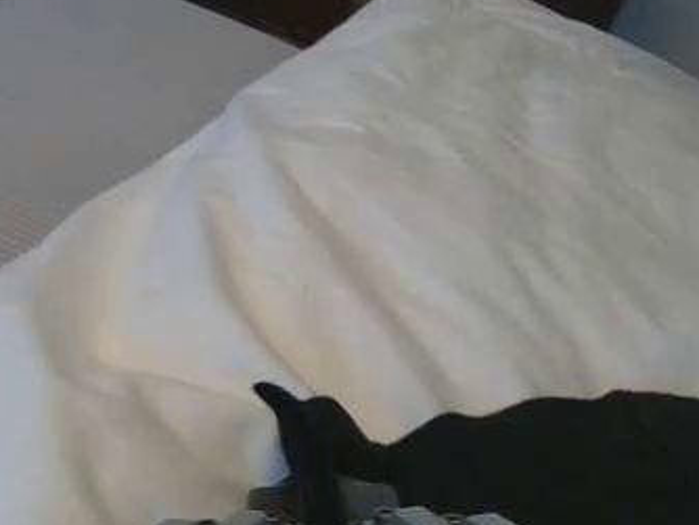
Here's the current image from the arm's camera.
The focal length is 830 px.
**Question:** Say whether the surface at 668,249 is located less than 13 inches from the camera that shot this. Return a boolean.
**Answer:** False

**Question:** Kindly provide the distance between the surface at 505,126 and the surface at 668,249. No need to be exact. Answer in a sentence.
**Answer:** My estimate is 7 inches.

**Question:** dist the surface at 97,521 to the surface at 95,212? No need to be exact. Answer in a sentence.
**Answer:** I'd say 10 inches.

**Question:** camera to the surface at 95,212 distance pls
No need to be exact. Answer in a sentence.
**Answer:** The depth is 16 inches.

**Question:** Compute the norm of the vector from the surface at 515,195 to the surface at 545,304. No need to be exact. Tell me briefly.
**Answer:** Straight line: 5 inches.

